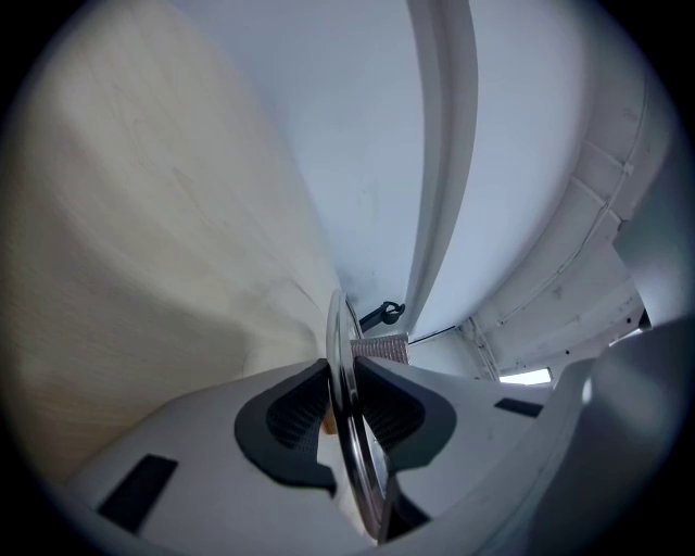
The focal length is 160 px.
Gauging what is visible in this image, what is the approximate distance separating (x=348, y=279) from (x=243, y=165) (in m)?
1.154

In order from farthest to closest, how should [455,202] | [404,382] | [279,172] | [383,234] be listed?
[383,234], [455,202], [279,172], [404,382]

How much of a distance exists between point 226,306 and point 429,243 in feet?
4.318

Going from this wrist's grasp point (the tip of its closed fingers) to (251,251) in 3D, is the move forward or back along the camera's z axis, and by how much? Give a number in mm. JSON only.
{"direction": "forward", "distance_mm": 39}

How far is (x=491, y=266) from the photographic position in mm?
1443

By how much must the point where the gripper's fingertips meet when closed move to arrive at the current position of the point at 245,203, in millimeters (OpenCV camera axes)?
(-121, -135, 48)

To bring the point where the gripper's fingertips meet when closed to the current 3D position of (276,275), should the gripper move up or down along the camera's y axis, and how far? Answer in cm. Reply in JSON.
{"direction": "up", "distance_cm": 5.4}

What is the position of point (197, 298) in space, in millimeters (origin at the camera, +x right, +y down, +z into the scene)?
(-88, 13, 76)

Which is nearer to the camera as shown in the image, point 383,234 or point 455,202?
point 455,202

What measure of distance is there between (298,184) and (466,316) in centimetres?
393.1

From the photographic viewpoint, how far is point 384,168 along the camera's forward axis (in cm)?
68.4

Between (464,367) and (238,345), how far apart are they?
4.917m

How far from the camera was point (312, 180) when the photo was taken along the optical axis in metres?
0.663

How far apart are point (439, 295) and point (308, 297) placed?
170.1 centimetres

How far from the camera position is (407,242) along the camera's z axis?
3.659 feet

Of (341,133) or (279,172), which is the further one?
(341,133)

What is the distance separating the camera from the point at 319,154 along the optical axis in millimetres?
582

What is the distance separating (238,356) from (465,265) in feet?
5.299

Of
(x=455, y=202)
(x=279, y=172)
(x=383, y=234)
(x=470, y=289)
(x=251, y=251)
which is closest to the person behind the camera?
(x=251, y=251)

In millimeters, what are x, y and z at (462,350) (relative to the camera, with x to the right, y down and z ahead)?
(2973, 1912, 3478)

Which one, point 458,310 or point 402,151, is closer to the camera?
point 402,151

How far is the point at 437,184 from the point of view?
78.6 centimetres

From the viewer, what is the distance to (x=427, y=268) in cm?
138.5

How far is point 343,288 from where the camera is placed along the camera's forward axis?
4.507ft

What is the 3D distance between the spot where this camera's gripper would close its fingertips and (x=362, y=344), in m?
0.105

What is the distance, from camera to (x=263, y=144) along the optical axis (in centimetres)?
25.2

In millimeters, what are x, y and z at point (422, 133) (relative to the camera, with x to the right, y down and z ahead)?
(350, -656, 563)
